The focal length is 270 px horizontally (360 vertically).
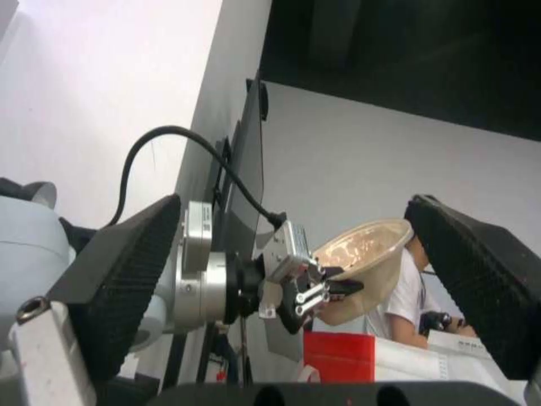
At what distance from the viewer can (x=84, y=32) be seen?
1.177m

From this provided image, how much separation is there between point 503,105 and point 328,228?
2.517 metres

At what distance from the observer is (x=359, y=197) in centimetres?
319.6

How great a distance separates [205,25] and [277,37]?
8.940 ft

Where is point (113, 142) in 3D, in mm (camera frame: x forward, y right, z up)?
(1055, -612, 172)

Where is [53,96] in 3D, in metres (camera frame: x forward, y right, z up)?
(1.106, -0.887, 0.322)

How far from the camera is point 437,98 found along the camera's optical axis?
137.33 inches

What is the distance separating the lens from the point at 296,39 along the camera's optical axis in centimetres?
364.4

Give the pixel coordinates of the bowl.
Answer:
[366, 254]

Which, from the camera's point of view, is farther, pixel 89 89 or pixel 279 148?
pixel 279 148

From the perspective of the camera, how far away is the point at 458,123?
3484 millimetres

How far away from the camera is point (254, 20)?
1937 millimetres

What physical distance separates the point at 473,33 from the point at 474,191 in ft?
4.537

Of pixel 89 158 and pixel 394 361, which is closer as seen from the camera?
pixel 394 361

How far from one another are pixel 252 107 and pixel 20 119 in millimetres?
928

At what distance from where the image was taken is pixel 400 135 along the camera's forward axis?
3420mm

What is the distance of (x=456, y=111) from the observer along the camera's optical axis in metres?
3.486

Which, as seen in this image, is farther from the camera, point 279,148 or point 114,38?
point 279,148
